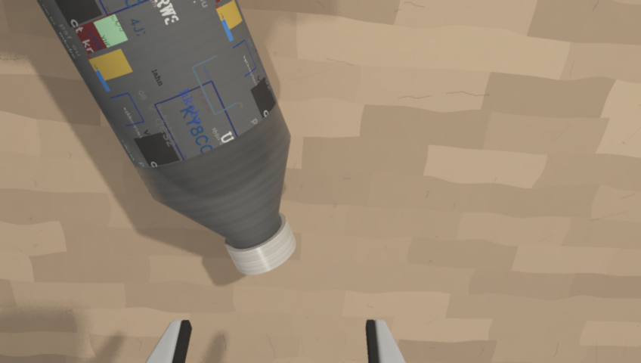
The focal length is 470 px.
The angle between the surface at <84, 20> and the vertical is 69°.
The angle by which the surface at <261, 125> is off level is 54°.
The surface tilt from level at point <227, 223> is 30°.
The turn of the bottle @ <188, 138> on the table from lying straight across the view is 71°.
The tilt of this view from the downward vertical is 27°.
